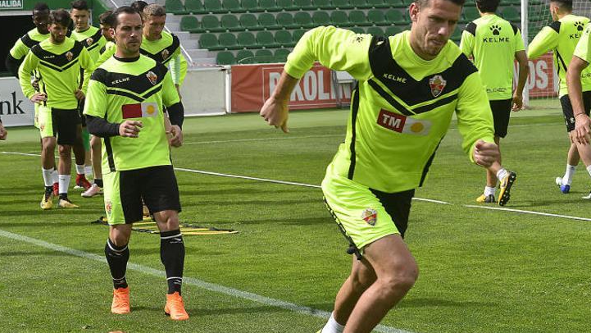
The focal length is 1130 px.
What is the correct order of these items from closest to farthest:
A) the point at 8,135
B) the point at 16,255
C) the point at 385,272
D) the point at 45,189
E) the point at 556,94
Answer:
1. the point at 385,272
2. the point at 16,255
3. the point at 45,189
4. the point at 8,135
5. the point at 556,94

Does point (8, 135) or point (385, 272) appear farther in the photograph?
point (8, 135)

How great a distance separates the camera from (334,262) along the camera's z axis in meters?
9.20

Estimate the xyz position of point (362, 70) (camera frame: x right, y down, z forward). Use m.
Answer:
(0.32, -0.46, 5.45)

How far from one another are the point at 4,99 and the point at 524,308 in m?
20.6

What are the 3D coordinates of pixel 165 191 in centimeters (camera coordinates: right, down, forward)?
(-86, 17, 749)

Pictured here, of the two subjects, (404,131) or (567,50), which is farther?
(567,50)

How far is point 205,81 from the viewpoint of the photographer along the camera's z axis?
95.3 ft

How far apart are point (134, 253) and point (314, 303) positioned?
8.90 feet

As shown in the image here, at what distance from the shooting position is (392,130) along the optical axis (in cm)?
557

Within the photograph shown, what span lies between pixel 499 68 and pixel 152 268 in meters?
5.57

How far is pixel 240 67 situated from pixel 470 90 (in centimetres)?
2378

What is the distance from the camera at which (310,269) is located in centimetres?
888

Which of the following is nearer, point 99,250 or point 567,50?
point 99,250

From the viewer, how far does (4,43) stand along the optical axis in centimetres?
3328

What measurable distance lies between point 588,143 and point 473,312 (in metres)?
1.55

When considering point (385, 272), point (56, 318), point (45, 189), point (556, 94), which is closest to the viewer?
point (385, 272)

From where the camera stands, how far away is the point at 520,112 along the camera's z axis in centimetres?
2697

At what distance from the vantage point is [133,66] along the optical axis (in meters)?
7.65

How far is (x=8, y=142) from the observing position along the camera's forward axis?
899 inches

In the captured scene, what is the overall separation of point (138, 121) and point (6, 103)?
64.8 feet

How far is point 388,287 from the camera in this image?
17.1 feet

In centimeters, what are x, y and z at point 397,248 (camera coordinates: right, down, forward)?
(48, 38, 531)
